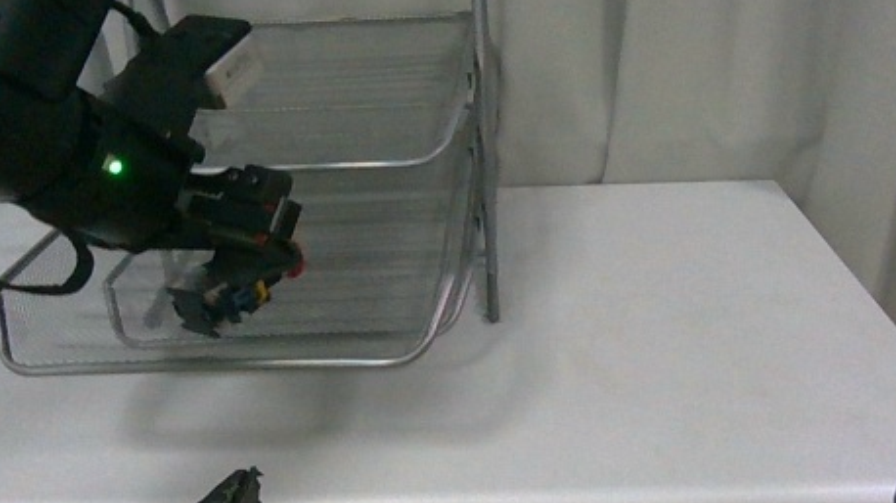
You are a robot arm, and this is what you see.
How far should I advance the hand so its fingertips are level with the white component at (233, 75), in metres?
0.281 metres
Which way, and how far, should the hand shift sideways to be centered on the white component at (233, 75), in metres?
0.123 metres to the left
